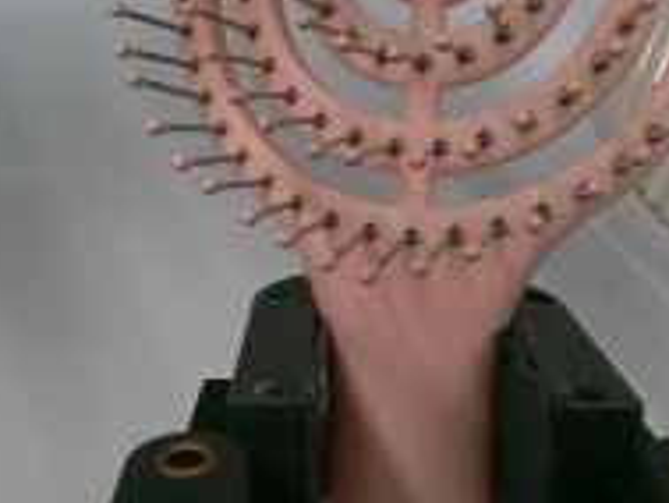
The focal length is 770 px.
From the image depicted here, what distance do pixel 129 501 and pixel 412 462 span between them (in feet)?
0.102

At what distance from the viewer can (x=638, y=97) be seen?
21.1 cm

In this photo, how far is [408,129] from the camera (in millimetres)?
79

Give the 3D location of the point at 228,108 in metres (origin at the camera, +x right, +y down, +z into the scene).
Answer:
(-0.011, -0.015, 0.081)

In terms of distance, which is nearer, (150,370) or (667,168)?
(150,370)

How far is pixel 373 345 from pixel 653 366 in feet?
0.433

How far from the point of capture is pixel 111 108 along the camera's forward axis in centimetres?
24.6

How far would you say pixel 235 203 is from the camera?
0.219 meters

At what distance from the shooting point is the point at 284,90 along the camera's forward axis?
0.267ft

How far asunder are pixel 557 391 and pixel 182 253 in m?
0.149

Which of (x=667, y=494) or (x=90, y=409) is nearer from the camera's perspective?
(x=667, y=494)

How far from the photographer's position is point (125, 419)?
6.86 inches

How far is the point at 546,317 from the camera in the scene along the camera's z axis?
8.8 centimetres

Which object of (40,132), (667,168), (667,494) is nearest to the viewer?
(667,494)

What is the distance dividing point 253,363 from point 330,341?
0.034 feet

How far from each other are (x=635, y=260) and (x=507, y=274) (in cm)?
14.3

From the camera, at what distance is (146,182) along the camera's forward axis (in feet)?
0.735

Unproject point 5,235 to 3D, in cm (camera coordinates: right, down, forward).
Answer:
(-9.0, -0.4, 21.0)

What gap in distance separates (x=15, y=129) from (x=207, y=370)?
109mm

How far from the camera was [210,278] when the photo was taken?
0.202 meters

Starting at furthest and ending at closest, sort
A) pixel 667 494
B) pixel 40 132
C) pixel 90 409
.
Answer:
pixel 40 132 > pixel 90 409 > pixel 667 494

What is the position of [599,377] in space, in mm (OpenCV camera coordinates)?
(26, 12, 75)
